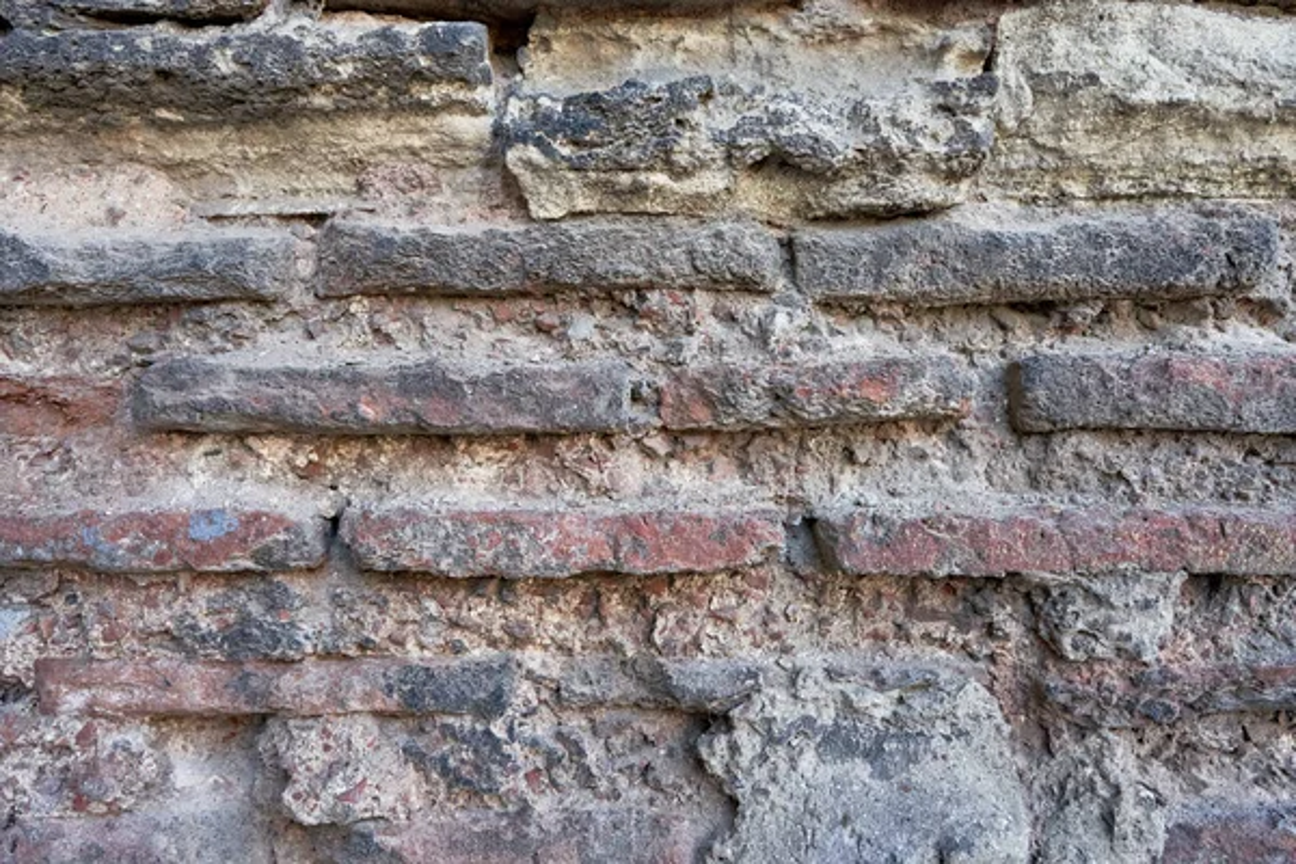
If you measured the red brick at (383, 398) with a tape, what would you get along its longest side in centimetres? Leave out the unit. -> 33.0
